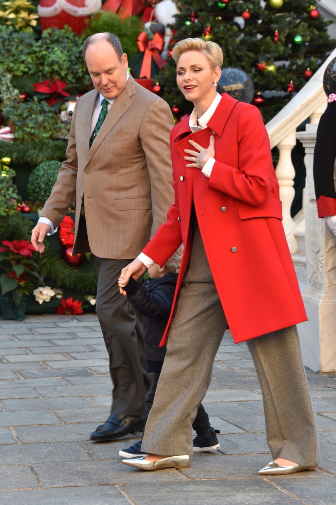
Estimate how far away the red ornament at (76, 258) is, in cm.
1339.6
